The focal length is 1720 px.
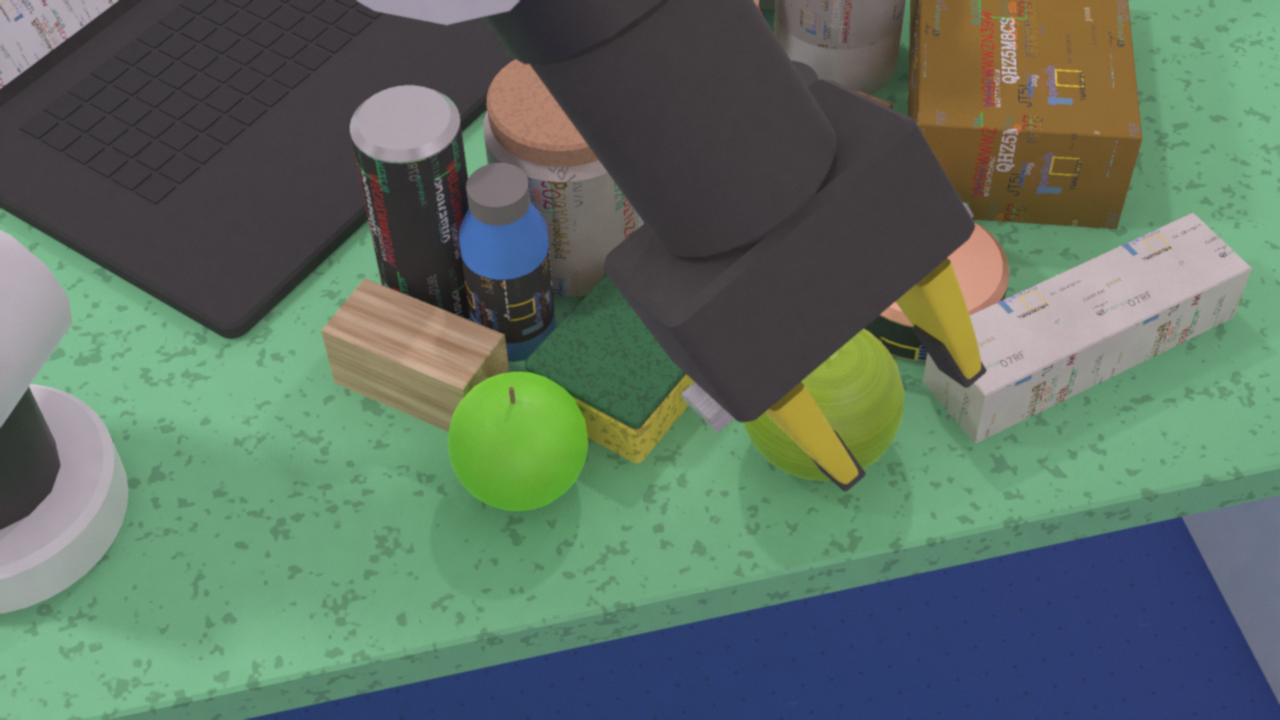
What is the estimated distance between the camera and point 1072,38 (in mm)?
950

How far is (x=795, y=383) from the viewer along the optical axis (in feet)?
1.68

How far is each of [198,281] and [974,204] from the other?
0.43m

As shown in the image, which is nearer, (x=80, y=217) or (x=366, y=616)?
(x=366, y=616)

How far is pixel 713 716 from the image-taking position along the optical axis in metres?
1.76

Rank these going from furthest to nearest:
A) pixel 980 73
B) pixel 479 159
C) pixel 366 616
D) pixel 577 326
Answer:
pixel 479 159, pixel 980 73, pixel 577 326, pixel 366 616

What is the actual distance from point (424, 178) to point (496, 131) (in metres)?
0.05

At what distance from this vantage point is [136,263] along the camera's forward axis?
93.7 cm

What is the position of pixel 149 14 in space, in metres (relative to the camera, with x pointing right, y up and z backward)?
(-0.305, 0.215, -1.069)

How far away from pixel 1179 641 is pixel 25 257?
1387 millimetres

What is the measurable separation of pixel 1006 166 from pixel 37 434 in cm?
51.2

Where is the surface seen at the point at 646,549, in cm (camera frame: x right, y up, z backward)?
(0.3, -9.1, -82.8)

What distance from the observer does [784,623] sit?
1828mm

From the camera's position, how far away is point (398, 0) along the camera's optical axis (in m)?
0.44

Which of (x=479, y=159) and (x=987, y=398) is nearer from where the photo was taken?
(x=987, y=398)

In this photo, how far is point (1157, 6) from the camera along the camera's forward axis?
107.3cm

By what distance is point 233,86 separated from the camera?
1024 millimetres
